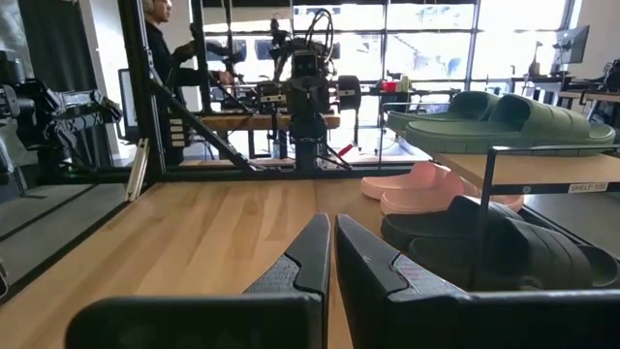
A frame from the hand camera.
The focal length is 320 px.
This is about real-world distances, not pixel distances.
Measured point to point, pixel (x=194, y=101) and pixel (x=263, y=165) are 1.3 m apart.
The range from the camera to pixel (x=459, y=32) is 4.3 m.
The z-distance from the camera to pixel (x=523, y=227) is 0.4 m.
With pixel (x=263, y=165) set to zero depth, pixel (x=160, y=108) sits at -0.1 m.
